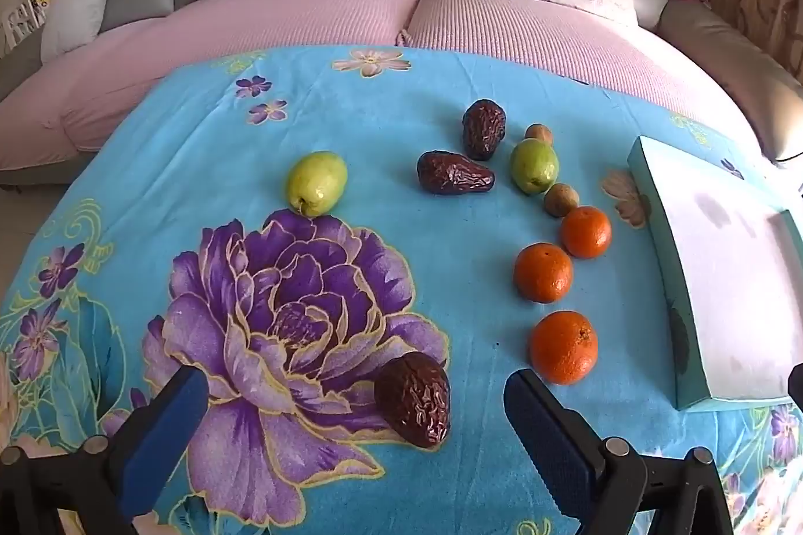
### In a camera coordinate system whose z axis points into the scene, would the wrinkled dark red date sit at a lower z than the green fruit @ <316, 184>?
yes

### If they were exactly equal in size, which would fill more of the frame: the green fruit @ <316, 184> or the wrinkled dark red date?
the wrinkled dark red date

